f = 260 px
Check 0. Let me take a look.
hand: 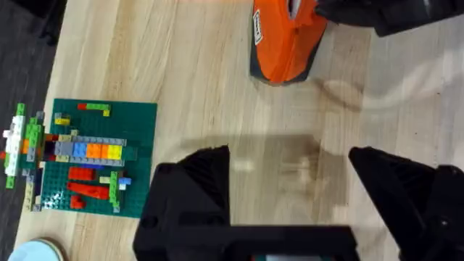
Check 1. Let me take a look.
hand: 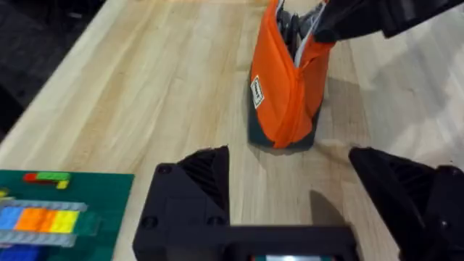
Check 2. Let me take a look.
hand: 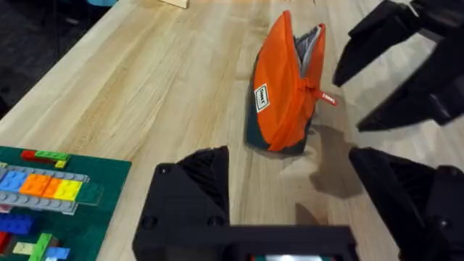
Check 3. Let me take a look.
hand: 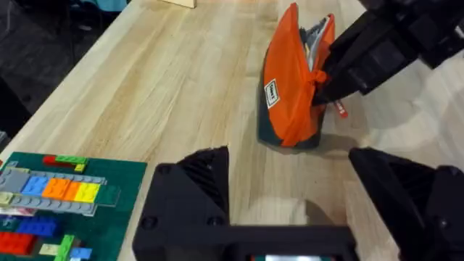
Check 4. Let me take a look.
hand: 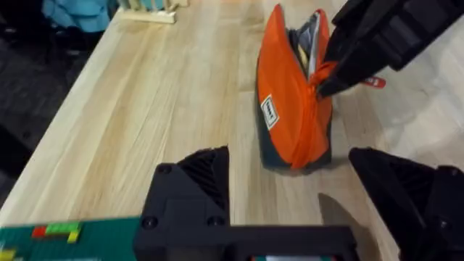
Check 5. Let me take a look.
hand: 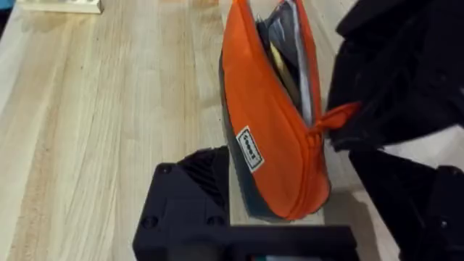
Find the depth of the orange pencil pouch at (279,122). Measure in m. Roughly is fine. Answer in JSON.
{"answer_m": 0.19}
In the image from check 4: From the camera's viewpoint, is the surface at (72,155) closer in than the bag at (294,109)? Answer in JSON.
{"answer": false}
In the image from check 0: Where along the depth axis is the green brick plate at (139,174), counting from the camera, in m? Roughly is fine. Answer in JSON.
{"answer_m": 0.37}
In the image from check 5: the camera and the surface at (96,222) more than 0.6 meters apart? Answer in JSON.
{"answer": false}
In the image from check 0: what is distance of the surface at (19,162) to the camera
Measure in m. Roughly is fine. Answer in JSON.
{"answer_m": 0.28}
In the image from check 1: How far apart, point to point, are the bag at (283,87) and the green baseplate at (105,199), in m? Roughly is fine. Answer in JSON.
{"answer_m": 0.22}
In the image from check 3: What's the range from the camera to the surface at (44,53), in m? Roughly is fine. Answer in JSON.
{"answer_m": 1.91}
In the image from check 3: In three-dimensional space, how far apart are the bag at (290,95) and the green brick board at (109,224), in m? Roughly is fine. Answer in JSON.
{"answer_m": 0.24}
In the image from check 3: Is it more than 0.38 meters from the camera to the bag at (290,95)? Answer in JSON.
{"answer": false}
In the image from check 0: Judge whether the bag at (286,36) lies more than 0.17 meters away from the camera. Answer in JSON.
{"answer": true}
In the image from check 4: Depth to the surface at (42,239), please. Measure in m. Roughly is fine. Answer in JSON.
{"answer_m": 0.27}
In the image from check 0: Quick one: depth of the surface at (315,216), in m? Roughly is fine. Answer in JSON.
{"answer_m": 0.34}
